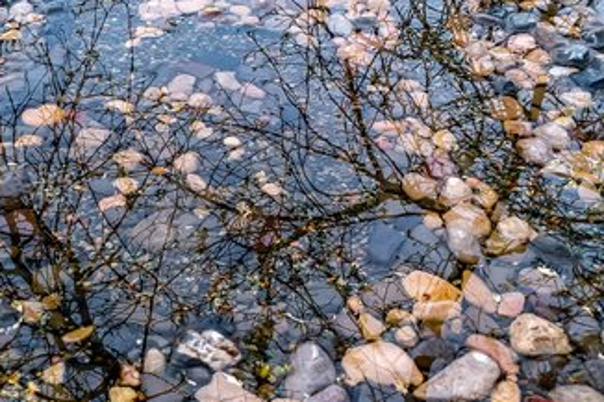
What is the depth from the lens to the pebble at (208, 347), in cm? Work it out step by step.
Opposite edges: (185, 335), (238, 362)
Actual span across the view ≈ 5.8 cm
Span in the image = √((238 - 185)² + (362 - 335)²) = 59 px
Focal length ≈ 800 px
Distance from the camera = focal length × actual span / span in the image = 800 × 5.8 / 59 = 78.6 cm
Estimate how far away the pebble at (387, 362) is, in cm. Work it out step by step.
Opposite edges: (341, 364), (422, 375)
Actual span across the view ≈ 7.9 cm
Span in the image = √((422 - 341)² + (375 - 364)²) = 82 px
Distance from the camera = focal length × actual span / span in the image = 800 × 7.9 / 82 = 77.1 cm
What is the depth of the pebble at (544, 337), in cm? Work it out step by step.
Opposite edges: (508, 335), (567, 335)
Actual span across the view ≈ 5.8 cm
Span in the image = 567 - 508 = 59 px
Distance from the camera = focal length × actual span / span in the image = 800 × 5.8 / 59 = 78.6 cm
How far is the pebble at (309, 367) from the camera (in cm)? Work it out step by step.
Opposite edges: (308, 341), (308, 396)
Actual span across the view ≈ 5.3 cm
Span in the image = 396 - 341 = 55 px
Distance from the camera = focal length × actual span / span in the image = 800 × 5.3 / 55 = 77.1 cm
